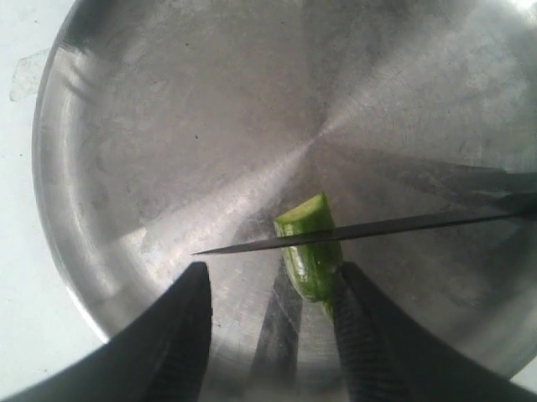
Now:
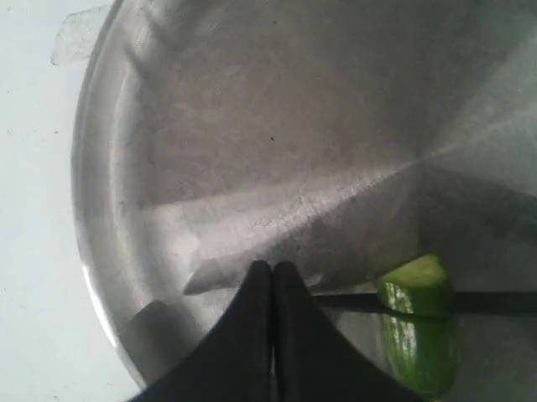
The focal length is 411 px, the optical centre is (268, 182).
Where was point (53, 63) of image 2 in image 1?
[11, 99]
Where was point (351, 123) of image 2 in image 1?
[259, 117]
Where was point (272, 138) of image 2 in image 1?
[196, 137]
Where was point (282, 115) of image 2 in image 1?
[202, 118]
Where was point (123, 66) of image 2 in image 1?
[66, 94]
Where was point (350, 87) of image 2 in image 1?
[254, 88]
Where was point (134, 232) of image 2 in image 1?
[93, 227]
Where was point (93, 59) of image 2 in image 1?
[42, 92]
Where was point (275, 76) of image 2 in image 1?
[193, 87]
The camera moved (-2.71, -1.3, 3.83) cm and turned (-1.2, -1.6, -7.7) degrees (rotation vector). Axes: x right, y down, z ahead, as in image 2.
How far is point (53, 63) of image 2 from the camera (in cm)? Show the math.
In image 1: (11, 99)
Lens distortion: small
Without the rotation = (11, 99) rotated by (1.2, 1.6, 7.7) degrees = (39, 59)
Parallax in x = 39 - 53 = -14 px
Pixels from centre = 39 - 268 = -229 px
Depth = (focal length * move right - pixels from centre * move ahead) / parallax = (411 * (-2.71) - (-229) * 3.83) / (-14) = (-1113.81 - (-877.07)) / (-14) = -236.74 / (-14) = 16.9 cm
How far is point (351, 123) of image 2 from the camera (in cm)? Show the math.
In image 1: (259, 117)
Lens distortion: small
Without the rotation = (259, 117) rotated by (1.2, 1.6, 7.7) degrees = (280, 108)
Parallax in x = 280 - 351 = -71 px
Pixels from centre = 280 - 268 = 12 px
Depth = (focal length * move right - pixels from centre * move ahead) / parallax = (411 * (-2.71) - 12 * 3.83) / (-71) = (-1113.81 - 45.96) / (-71) = -1159.77 / (-71) = 16.3 cm
